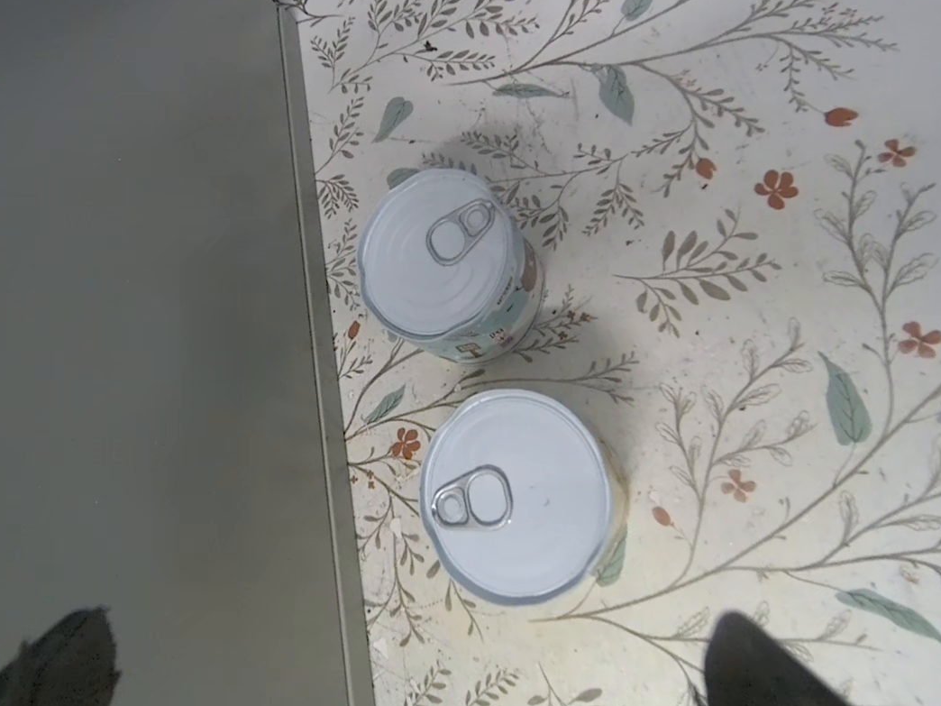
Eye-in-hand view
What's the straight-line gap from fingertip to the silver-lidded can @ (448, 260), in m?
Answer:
I estimate 0.186 m.
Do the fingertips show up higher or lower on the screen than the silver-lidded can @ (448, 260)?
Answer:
The fingertips are lower in the photo.
